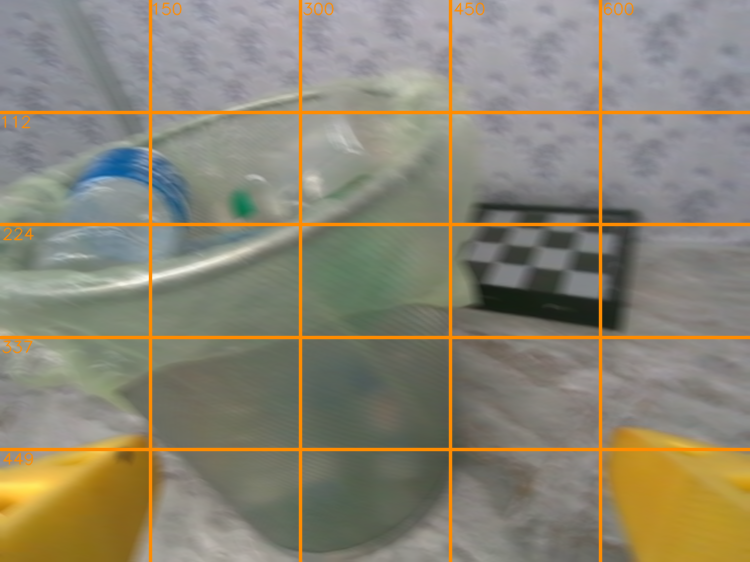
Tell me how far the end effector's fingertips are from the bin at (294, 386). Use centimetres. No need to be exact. 13 centimetres
